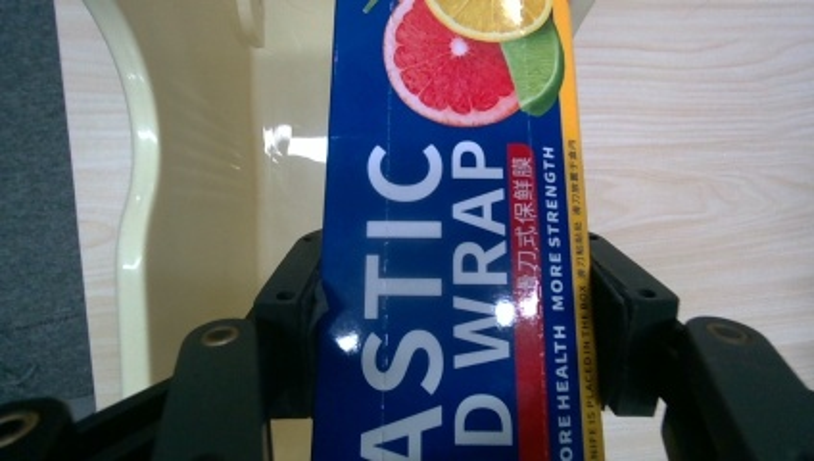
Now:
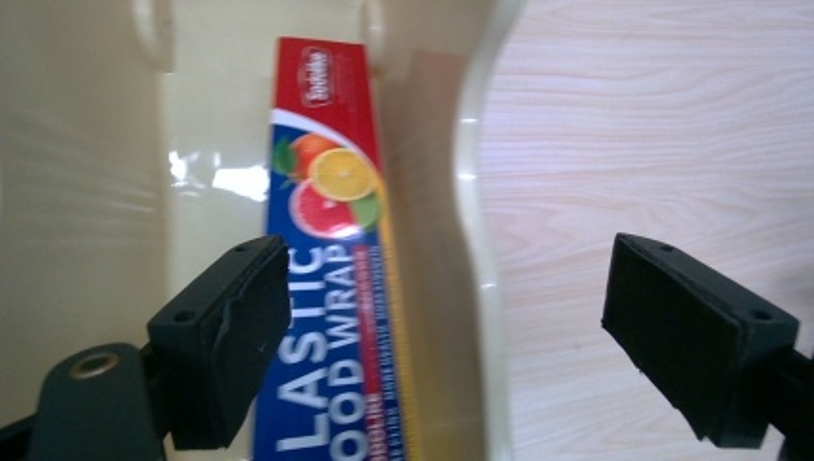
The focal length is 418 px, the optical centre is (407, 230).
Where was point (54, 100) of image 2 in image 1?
[188, 74]
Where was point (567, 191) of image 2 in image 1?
[625, 164]
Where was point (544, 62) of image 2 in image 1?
[609, 35]
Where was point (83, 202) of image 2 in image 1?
[205, 161]
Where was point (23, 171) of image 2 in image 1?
[173, 133]
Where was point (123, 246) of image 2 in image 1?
[229, 202]
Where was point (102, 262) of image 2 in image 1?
[217, 213]
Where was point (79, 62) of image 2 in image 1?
[201, 41]
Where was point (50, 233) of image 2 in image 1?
[188, 184]
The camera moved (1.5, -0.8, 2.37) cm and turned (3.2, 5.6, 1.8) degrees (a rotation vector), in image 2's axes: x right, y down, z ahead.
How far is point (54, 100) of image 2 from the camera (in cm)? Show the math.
Same point in image 1: (188, 74)
Lens distortion: small
Corrected for the turn = (188, 74) rotated by (-3.2, -5.6, -1.8) degrees = (133, 100)
Parallax in x = 133 - 54 = 79 px
Pixels from centre = 133 - 407 = -274 px
Depth = (focal length * move right - pixels from centre * move ahead) / parallax = (418 * 1.5 - (-274) * 2.37) / 79 = (627 - (-649.38)) / 79 = 1276.38 / 79 = 16.2 cm
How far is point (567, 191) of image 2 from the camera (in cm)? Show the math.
Same point in image 1: (625, 164)
Lens distortion: small
Corrected for the turn = (625, 164) rotated by (-3.2, -5.6, -1.8) degrees = (572, 184)
Parallax in y = 184 - 191 = -7 px, too small to triangulate
Estimated depth ≈ 33.3 cm
